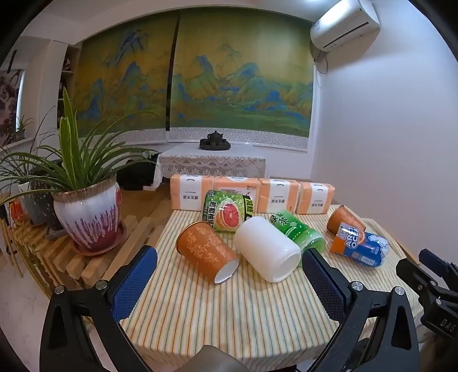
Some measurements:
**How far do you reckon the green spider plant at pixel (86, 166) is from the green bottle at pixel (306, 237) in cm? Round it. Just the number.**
42

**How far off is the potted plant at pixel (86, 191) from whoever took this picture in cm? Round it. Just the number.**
22

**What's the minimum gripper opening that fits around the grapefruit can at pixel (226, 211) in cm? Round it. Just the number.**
9

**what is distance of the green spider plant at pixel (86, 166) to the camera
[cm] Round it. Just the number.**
25

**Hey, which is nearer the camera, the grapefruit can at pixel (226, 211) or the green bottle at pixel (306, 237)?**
green bottle

